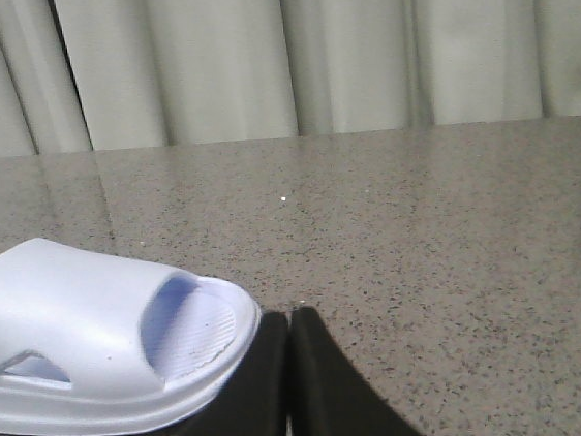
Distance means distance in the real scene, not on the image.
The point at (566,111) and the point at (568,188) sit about 25.9 centimeters from each other.
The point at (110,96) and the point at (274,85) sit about 20.2 centimeters from each other.
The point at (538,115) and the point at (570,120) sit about 3.9 centimeters from each other.
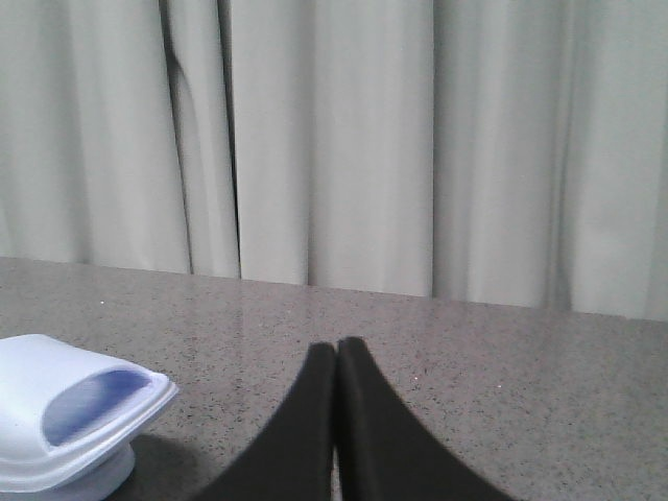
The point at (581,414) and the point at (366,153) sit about 37.6 centimeters from each other.
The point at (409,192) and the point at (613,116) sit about 23.8 centimeters from each other.
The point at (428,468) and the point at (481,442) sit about 35.1 centimeters from each other.
